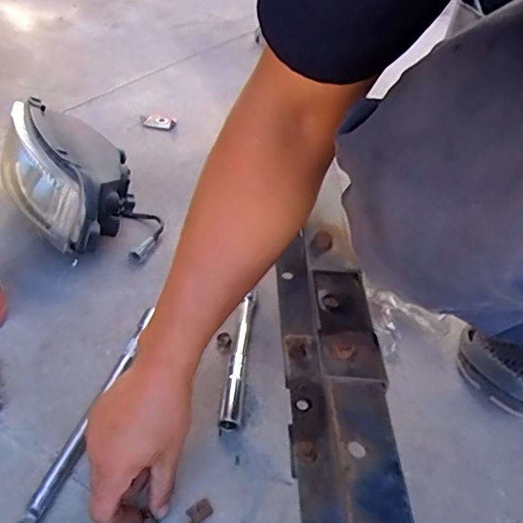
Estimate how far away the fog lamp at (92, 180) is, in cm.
67.4
